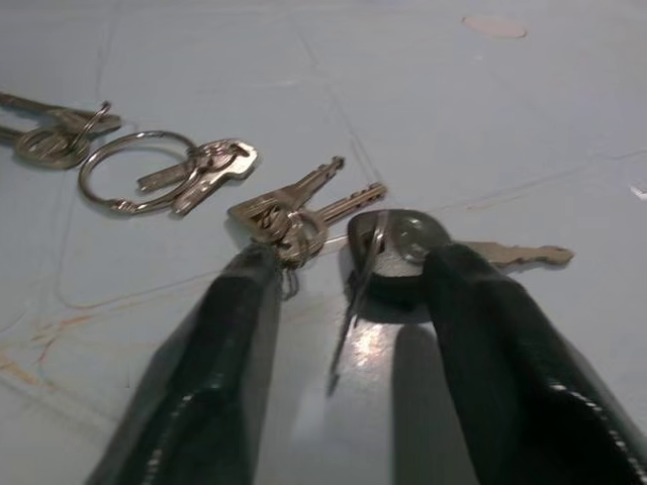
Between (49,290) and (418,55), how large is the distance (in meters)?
0.231

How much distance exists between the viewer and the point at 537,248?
5.16 inches

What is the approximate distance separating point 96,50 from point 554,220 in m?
0.237

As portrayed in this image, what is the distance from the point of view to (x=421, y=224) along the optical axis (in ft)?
0.429

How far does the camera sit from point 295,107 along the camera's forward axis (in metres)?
0.186

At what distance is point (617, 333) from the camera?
10.9 cm

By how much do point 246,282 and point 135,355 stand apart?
3.3 centimetres

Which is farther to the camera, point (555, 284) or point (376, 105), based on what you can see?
point (376, 105)

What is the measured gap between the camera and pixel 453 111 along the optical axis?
19.6 centimetres

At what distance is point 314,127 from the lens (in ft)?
0.572

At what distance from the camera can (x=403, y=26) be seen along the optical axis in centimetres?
28.7

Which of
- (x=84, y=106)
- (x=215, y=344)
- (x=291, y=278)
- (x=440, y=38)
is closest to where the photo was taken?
(x=215, y=344)

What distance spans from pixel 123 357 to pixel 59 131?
4.21 inches

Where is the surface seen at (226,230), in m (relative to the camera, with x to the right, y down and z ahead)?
(-0.030, -0.003, 0.125)

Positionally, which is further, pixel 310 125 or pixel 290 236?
pixel 310 125

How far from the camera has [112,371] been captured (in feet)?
0.299

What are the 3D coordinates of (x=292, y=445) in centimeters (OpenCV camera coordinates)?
(-0.7, 4.3, 8.5)

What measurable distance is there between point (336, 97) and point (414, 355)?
137 mm

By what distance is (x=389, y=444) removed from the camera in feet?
0.284

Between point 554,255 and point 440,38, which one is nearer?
point 554,255

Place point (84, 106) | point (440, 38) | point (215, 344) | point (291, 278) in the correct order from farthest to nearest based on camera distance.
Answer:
1. point (440, 38)
2. point (84, 106)
3. point (291, 278)
4. point (215, 344)

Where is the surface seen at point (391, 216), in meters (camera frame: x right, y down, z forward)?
(0.021, -0.007, 0.128)

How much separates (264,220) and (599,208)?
123mm
